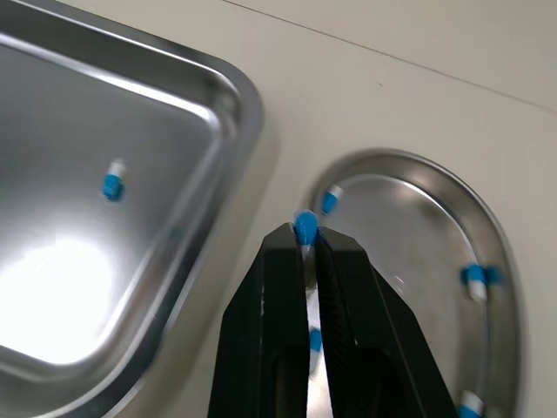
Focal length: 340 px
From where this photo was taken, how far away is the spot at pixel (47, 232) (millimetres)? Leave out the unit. 165
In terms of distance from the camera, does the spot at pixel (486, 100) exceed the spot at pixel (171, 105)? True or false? True
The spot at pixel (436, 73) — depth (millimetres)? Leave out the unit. 254
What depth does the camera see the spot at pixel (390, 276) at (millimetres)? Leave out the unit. 181
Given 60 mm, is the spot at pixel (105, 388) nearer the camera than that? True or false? False
